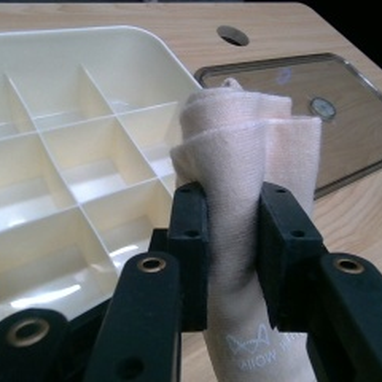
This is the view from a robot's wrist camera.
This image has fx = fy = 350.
The nearer to the camera, of the surface at <174, 59> and the rolled beige cloth seen at <249, 160>, is the rolled beige cloth seen at <249, 160>.
The surface at <117, 126> lies at roughly 26.3 cm from the camera.
Taking depth into account, the surface at <220, 150> and the rolled beige cloth seen at <249, 160> are 0.8 cm apart.
The depth of the surface at <250, 102> is 9.2 cm.
